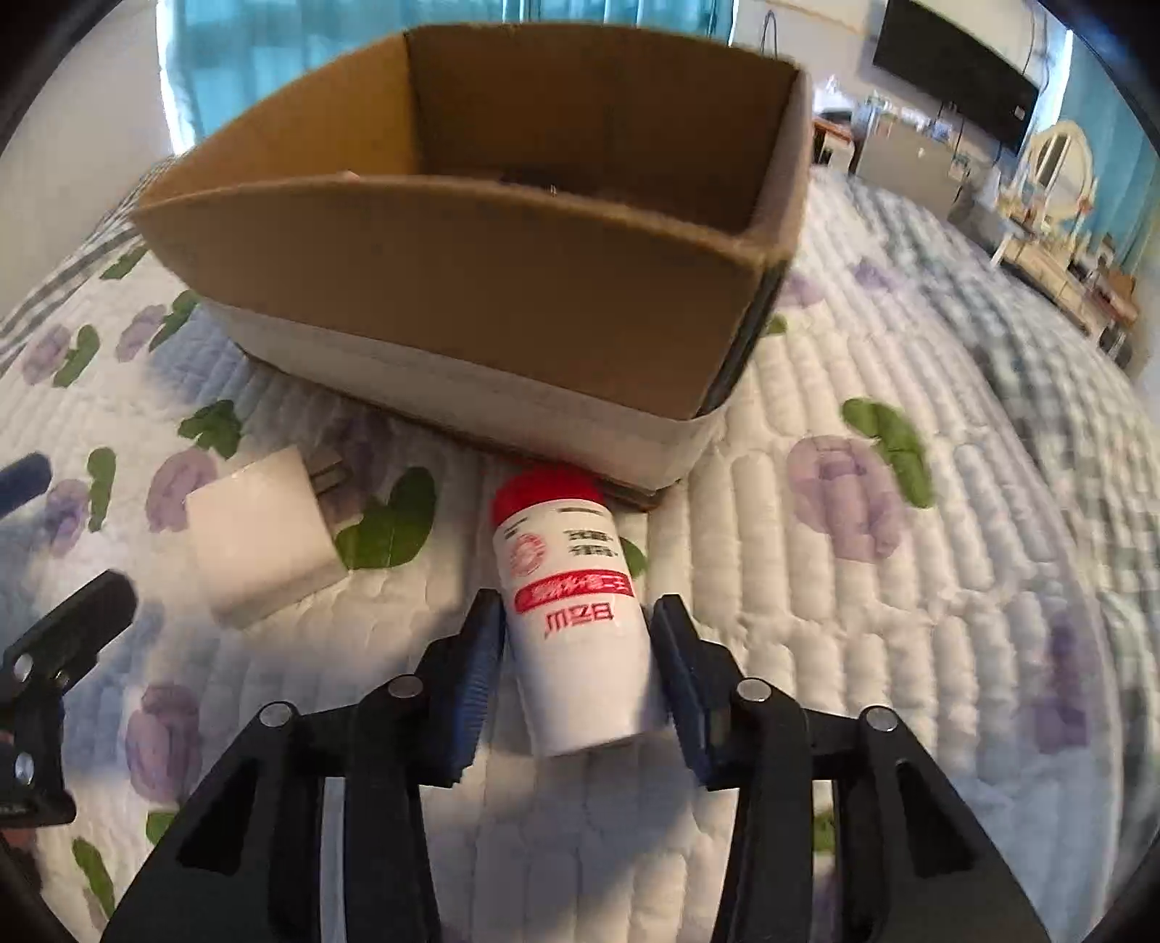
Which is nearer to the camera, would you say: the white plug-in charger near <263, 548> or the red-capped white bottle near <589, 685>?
the red-capped white bottle
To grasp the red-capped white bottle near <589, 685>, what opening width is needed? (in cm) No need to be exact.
3 cm
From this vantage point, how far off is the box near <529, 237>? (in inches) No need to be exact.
2 in
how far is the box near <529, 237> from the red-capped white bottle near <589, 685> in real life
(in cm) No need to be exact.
9 cm
